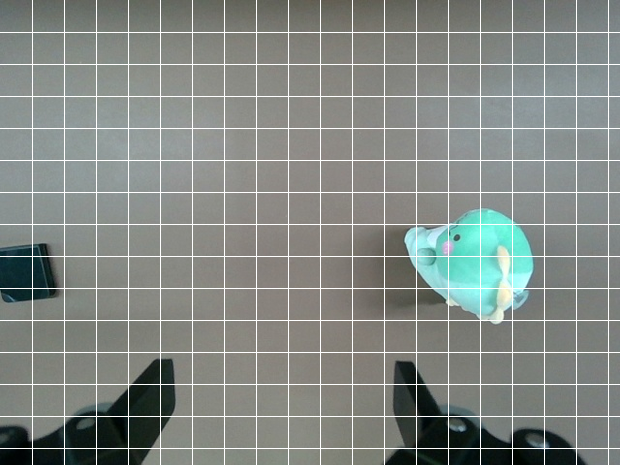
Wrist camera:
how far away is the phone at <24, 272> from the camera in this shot 56.3 centimetres
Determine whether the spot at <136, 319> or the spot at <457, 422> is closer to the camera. the spot at <457, 422>
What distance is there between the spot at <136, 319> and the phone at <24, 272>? 17.9 centimetres
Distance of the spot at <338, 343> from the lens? 60.5 centimetres
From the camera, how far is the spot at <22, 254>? 55.9 centimetres
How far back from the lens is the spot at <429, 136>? 56.1 centimetres
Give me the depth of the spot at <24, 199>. 56.4 centimetres
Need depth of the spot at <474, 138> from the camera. 56.2 centimetres
